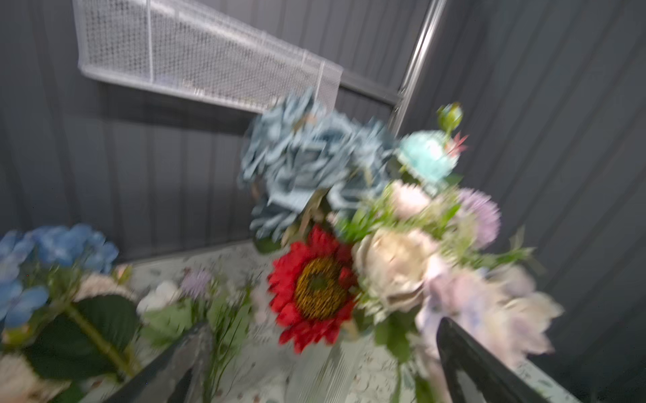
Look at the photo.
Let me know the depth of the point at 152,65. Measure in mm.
321
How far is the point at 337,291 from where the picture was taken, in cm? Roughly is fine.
18
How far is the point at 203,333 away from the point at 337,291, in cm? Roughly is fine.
11
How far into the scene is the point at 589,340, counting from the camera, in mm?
506
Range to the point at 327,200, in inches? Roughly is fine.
7
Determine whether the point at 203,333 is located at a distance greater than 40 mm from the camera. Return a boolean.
true
